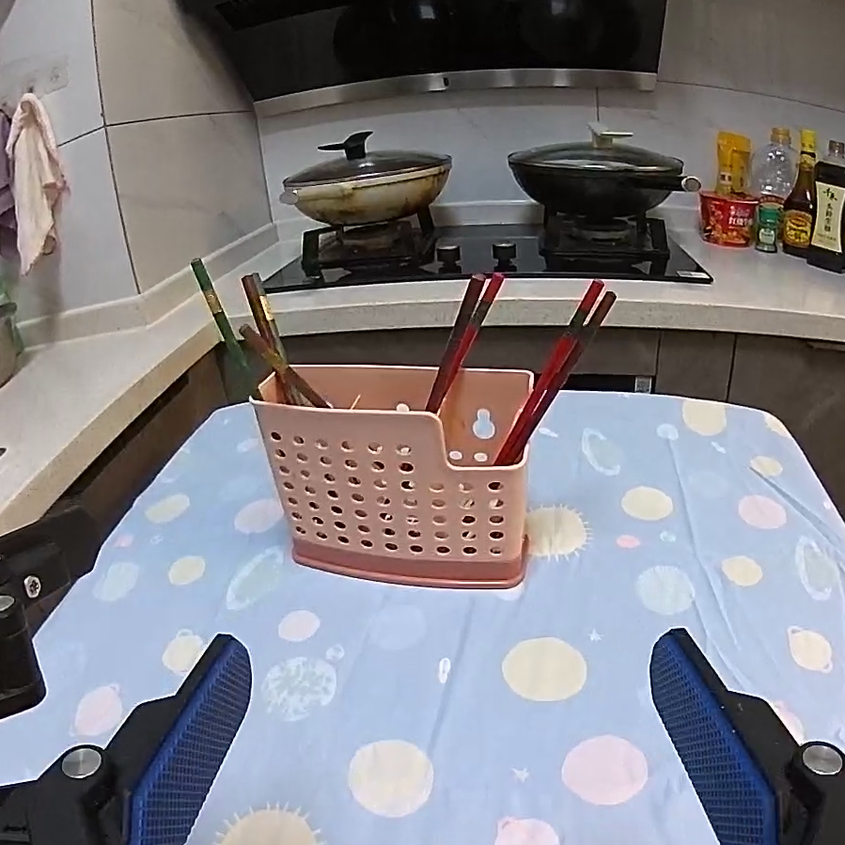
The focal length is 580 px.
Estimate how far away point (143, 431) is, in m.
0.681
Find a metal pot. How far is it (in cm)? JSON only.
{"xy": [355, 190], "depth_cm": 88.0}
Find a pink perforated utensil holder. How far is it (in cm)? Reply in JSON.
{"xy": [392, 491], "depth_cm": 38.4}
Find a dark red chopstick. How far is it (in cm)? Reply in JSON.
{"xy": [512, 453], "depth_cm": 38.6}
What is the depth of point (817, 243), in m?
0.910
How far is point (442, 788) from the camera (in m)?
0.296
